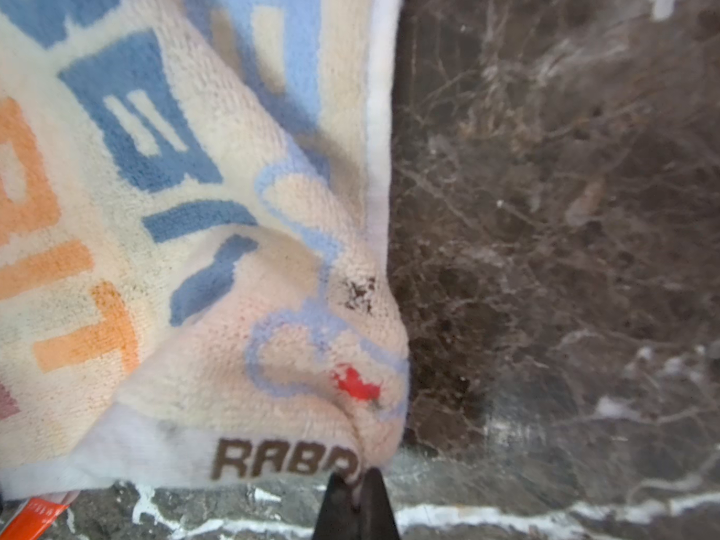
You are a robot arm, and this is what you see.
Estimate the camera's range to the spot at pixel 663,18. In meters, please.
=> 0.089 m from the camera.
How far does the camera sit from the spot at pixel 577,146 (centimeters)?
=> 9.5 cm.
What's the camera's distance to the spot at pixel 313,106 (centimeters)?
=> Estimated at 9.6 cm.
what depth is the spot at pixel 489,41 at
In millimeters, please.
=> About 95 mm from the camera.
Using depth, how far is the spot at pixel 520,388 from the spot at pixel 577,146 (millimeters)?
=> ~65 mm
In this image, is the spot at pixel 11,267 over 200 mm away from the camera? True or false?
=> false
